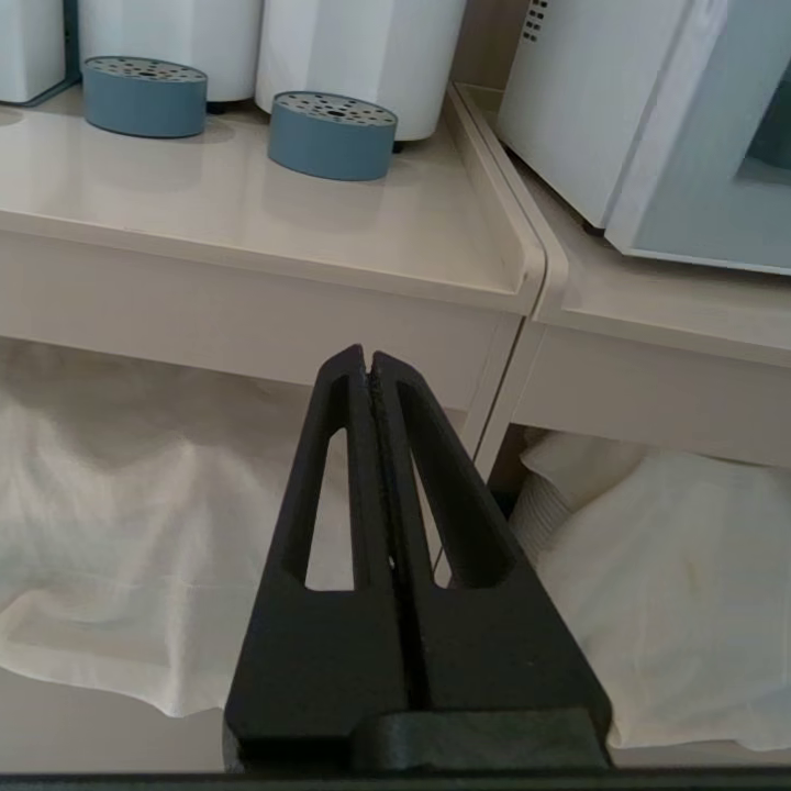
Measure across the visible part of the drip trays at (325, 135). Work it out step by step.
Real size ≈ 11.3 cm
Endpoints: (269, 127), (393, 145)
Size in the image = √((393 − 269)² + (145 − 127)²) = 125 px
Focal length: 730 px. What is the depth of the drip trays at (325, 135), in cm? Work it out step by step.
Depth = focal length × real size ÷ size in the image = 730 × 11.3 ÷ 125 = 66.0 cm
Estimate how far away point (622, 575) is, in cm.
75.3
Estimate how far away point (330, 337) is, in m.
0.52
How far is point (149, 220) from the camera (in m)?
0.51
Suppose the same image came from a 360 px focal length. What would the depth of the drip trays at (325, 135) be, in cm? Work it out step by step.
Depth = focal length × real size ÷ size in the image = 360 × 11.3 ÷ 125 = 32.5 cm
